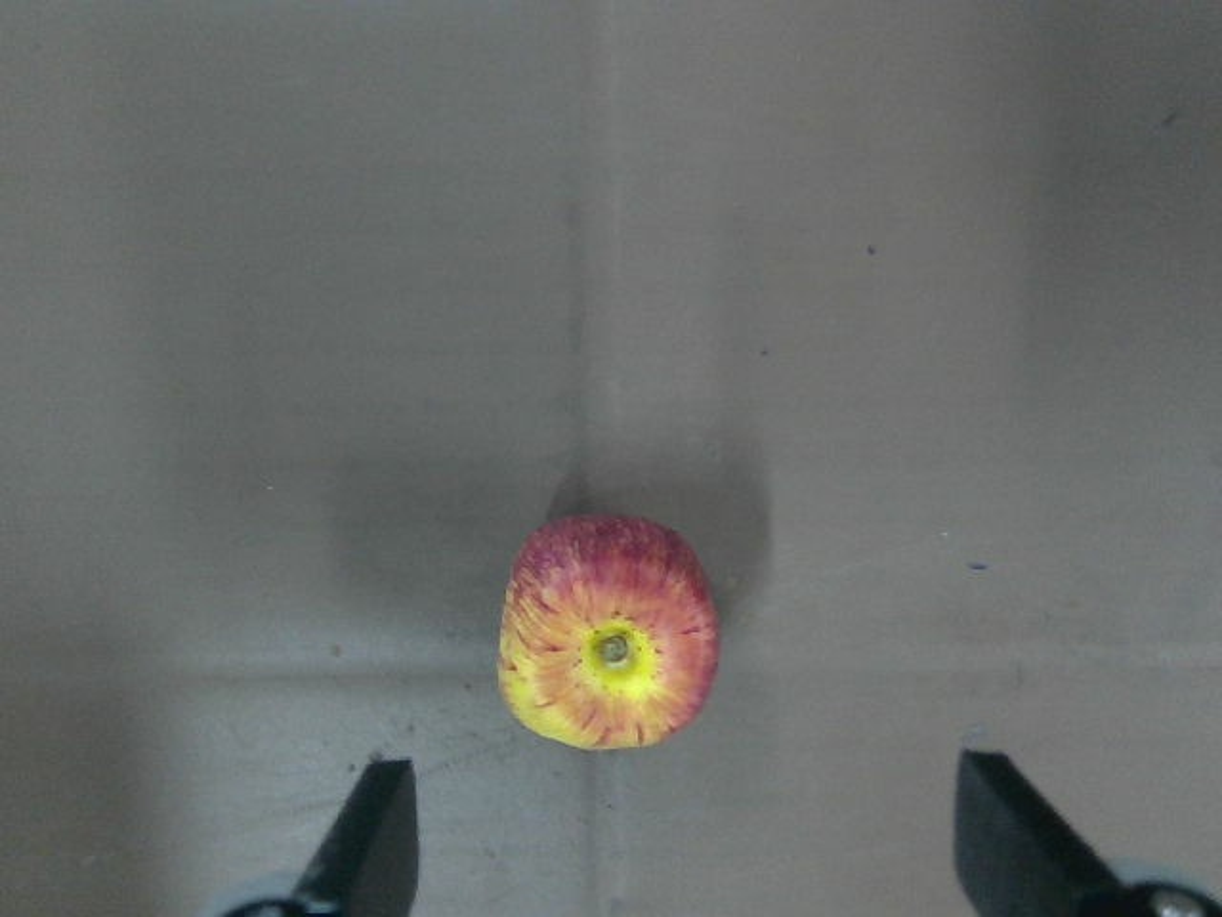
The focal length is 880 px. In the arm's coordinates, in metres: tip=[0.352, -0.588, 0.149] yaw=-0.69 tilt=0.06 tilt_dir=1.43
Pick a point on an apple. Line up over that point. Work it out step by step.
Apple: pixel (608, 633)
Going straight down, the gripper lands at: (670, 658)
Gap right in the image ≈ -0.018 m
Gap up in the image ≈ 0.007 m
Image right, in the arm's axes = (cos(yaw), sin(yaw)) = (cos(-0.69), sin(-0.69)) = (0.771, -0.637)
Image up, in the arm's axes = (-sin(yaw), cos(yaw)) = (0.637, 0.771)
Move = gap right × image right + gap up × image up = -0.018 × (0.771, -0.637) + 0.007 × (0.637, 0.771) = (-0.009, 0.017) m
Goal = tip + move = (0.352, -0.588) + (-0.009, 0.017) = (0.343, -0.571) m
Distance to move = √((-0.009)² + 0.017²) = 0.019 m
Lined up before moving (within 0.02 m)? 0.019 < 0.02, so yes
